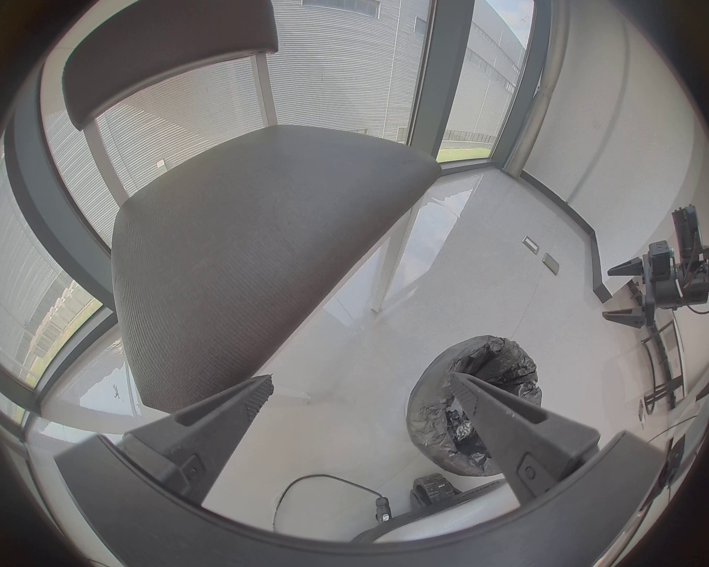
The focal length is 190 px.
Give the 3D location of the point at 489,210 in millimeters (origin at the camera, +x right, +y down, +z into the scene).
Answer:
(838, -465, 1001)

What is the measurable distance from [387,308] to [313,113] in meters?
0.73

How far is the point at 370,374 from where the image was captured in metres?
0.48

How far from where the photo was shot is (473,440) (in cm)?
25.1

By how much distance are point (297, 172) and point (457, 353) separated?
345 mm

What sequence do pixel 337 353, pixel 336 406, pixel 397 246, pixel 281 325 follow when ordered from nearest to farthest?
pixel 281 325 < pixel 397 246 < pixel 336 406 < pixel 337 353

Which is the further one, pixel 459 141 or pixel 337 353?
pixel 459 141

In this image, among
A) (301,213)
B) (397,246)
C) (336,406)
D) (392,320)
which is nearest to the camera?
(301,213)

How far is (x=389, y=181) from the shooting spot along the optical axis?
15.7 cm

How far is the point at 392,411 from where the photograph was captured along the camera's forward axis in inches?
16.77

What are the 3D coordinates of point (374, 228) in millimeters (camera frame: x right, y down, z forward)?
(14, -40, 134)

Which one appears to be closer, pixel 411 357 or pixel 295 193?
pixel 295 193

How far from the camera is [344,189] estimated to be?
0.455 ft

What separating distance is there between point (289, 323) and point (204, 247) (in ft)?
0.25

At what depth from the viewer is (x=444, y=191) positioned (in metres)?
1.04

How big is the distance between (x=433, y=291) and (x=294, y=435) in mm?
598

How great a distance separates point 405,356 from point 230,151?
59.0 cm

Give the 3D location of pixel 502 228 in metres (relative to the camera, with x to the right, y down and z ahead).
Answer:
(0.839, -0.319, 0.904)

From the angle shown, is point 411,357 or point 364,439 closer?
point 364,439

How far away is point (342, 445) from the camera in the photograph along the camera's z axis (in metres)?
0.37

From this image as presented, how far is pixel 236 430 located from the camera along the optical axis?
0.198ft

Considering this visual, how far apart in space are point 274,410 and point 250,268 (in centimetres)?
47.3

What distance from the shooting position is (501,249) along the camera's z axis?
0.80 metres
